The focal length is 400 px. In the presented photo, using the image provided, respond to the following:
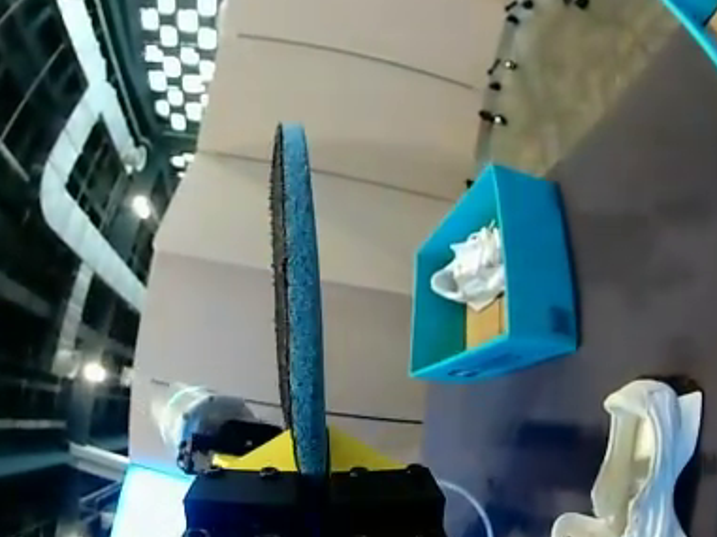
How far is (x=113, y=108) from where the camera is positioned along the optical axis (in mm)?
4694

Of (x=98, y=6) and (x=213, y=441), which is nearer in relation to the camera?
(x=213, y=441)

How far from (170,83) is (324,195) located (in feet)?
14.286

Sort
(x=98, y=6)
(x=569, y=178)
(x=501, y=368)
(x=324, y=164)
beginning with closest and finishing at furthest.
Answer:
1. (x=569, y=178)
2. (x=501, y=368)
3. (x=324, y=164)
4. (x=98, y=6)

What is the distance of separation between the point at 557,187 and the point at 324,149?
1928 mm

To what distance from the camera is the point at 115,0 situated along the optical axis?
3.748m

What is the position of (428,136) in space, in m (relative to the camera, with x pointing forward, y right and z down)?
(2.489, 0.469, -0.864)

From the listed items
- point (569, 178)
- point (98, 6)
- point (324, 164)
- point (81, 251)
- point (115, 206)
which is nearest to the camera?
point (569, 178)

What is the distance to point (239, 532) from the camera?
6.7cm

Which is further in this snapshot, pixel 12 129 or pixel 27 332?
pixel 27 332

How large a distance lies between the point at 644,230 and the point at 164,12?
579.9cm

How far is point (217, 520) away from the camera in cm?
6.7

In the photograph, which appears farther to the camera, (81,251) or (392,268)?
(81,251)

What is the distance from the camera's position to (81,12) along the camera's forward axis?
331.0 centimetres

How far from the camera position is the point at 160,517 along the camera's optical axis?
1.443 metres

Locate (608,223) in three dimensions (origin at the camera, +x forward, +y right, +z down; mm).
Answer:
(511, 379, -70)

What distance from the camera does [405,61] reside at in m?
2.321

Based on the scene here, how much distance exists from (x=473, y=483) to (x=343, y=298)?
1383mm

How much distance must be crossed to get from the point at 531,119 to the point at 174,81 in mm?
5070

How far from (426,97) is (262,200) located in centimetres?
127.0

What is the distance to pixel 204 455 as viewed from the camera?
0.340m

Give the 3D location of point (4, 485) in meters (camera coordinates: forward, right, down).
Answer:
(2.962, -4.474, 2.796)

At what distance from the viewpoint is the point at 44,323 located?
4221 mm
